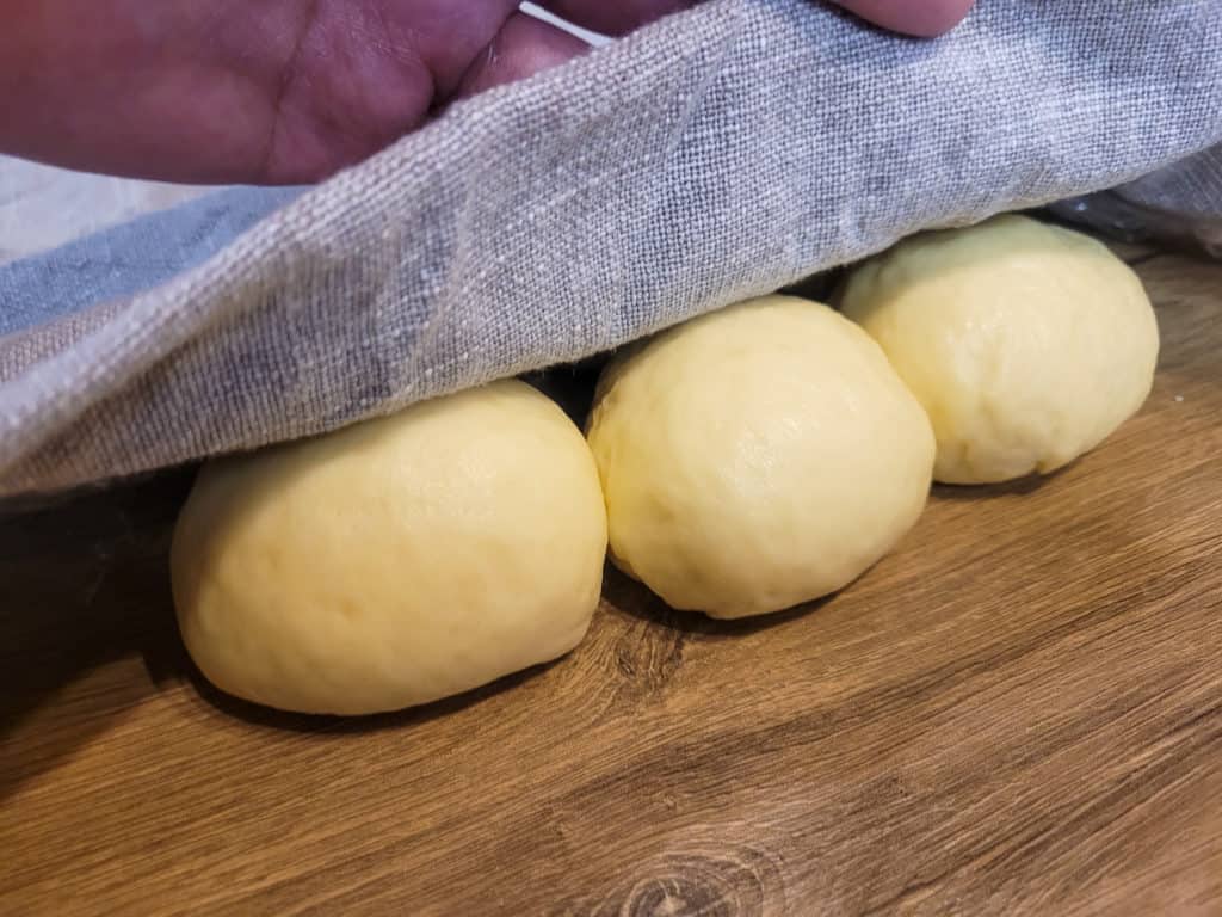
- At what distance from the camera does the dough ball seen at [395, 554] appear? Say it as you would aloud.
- Two hundred seventy millimetres.
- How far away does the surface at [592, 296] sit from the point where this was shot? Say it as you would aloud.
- Two hundred eighty-one millimetres.
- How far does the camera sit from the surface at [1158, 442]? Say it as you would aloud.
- Three hundred thirty-seven millimetres.
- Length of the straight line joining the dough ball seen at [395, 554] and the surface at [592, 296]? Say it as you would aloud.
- Sixty millimetres.
